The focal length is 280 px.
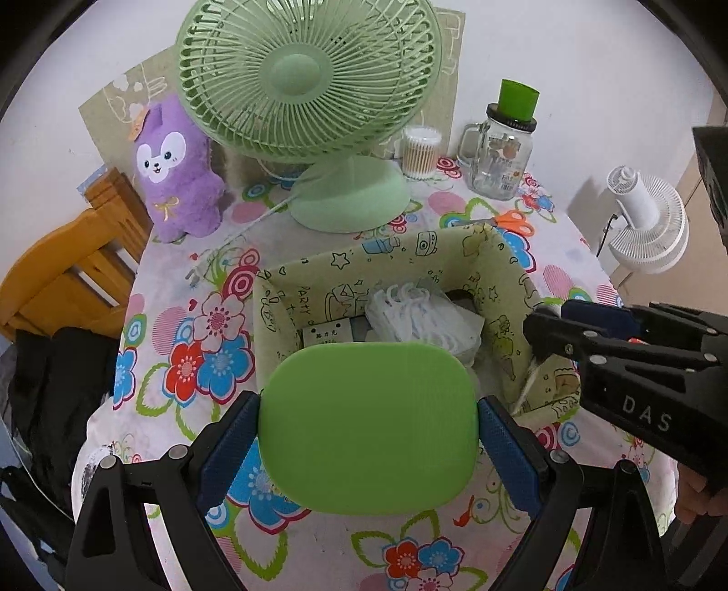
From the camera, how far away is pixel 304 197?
349mm

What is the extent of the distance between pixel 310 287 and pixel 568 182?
0.725m

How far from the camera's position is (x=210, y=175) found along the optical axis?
1.003 feet

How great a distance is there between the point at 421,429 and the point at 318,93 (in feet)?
0.709

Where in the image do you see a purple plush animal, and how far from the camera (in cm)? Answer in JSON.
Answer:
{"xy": [178, 173], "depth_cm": 26.5}

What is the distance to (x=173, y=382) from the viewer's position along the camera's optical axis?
0.814 ft

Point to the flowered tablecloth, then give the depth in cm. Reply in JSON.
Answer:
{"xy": [182, 355], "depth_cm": 26.4}

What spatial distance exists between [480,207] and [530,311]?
242 mm

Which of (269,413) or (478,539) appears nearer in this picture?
(269,413)

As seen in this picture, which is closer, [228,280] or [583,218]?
[228,280]

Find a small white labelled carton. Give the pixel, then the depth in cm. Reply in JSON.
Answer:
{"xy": [328, 334], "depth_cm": 24.0}

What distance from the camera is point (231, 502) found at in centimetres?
19.2

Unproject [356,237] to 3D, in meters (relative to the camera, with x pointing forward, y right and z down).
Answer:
(0.333, -0.013, -0.098)

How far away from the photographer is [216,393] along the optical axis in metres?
0.244

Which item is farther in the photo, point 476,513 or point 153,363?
point 153,363

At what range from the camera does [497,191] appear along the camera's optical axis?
0.352 meters

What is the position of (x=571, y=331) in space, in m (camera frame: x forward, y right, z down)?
(0.107, 0.098, 0.007)

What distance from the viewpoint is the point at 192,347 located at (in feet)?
0.878

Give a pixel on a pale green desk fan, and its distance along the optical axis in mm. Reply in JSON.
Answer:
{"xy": [310, 91], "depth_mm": 147}

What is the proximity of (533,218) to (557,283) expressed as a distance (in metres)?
0.122

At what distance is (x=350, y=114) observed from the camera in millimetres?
175

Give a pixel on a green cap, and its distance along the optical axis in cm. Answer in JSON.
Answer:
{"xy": [518, 101], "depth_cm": 23.0}
